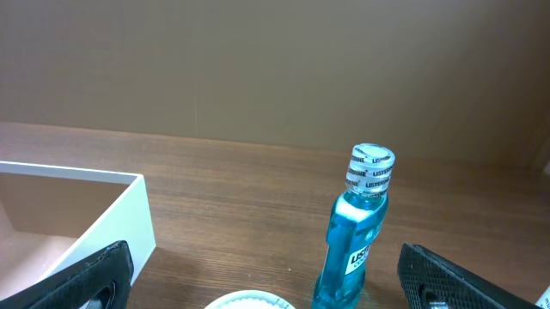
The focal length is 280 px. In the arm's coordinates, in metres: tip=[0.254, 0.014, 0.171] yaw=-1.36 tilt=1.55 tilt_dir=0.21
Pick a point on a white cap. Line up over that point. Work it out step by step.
White cap: pixel (373, 158)
Going straight down, the gripper lands: below the image
Offset right in the image ≈ 0.072 m
Offset up in the image ≈ 0.108 m
Image right, in the arm's axes = (cos(yaw), sin(yaw)) = (cos(-1.36), sin(-1.36)) = (0.209, -0.978)
Image up, in the arm's axes = (-sin(yaw), cos(yaw)) = (0.978, 0.209)
Move = offset right × image right + offset up × image up = 0.072 × (0.209, -0.978) + 0.108 × (0.978, 0.209) = (0.121, -0.048) m
Target = tip + move = (0.254, 0.014) + (0.121, -0.048) = (0.375, -0.034) m
Length of the move = √(0.121² + (-0.048)²) = 0.130 m
Lined up before the move (within 0.02 m)? 0.130 ≥ 0.02, so no
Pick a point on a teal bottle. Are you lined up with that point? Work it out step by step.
Teal bottle: pixel (359, 207)
Going straight down, the gripper lands: below the image
Offset right in the image ≈ 0.068 m
Offset up in the image ≈ 0.102 m
Image right, in the arm's axes = (cos(yaw), sin(yaw)) = (cos(-1.36), sin(-1.36)) = (0.209, -0.978)
Image up, in the arm's axes = (-sin(yaw), cos(yaw)) = (0.978, 0.209)
Move = offset right × image right + offset up × image up = 0.068 × (0.209, -0.978) + 0.102 × (0.978, 0.209) = (0.114, -0.045) m
Target = tip + move = (0.254, 0.014) + (0.114, -0.045) = (0.368, -0.031) m
Length of the move = √(0.114² + (-0.045)²) = 0.123 m
Lined up (within 0.02 m)? 0.123 ≥ 0.02, so no
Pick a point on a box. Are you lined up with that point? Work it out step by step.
Box: pixel (73, 209)
Going straight down, the gripper lands: below the image
Offset right in the image ≈ -0.226 m
Offset up in the image ≈ 0.191 m
Image right, in the arm's axes = (cos(yaw), sin(yaw)) = (cos(-1.36), sin(-1.36)) = (0.209, -0.978)
Image up, in the arm's axes = (-sin(yaw), cos(yaw)) = (0.978, 0.209)
Move = offset right × image right + offset up × image up = -0.226 × (0.209, -0.978) + 0.191 × (0.978, 0.209) = (0.140, 0.261) m
Target = tip + move = (0.254, 0.014) + (0.140, 0.261) = (0.394, 0.275) m
Length of the move = √(0.140² + 0.261²) = 0.296 m
Lined up (within 0.02 m)? 0.296 ≥ 0.02, so no
